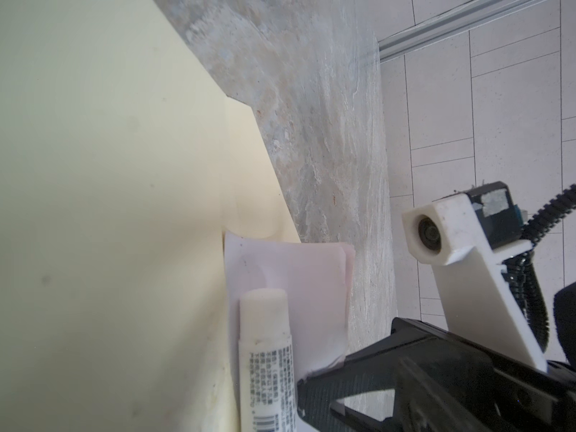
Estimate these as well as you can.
How far off is the spot at pixel x=153, y=225 from whoever took this picture? -> 8.8 cm.
Let me know the depth of the spot at pixel x=72, y=265. -> 6.9 cm.
Determine the distance from the glue stick at x=264, y=355 to the spot at pixel x=242, y=412. -> 2.6 cm.
Checking: how far is the spot at pixel x=541, y=154 from my camera right now? -> 45.1 cm.
i need the depth for the glue stick at x=264, y=355 -> 10.3 cm.
How far away does the spot at pixel x=446, y=45 sit from the point where this was shot? -> 52.1 cm.
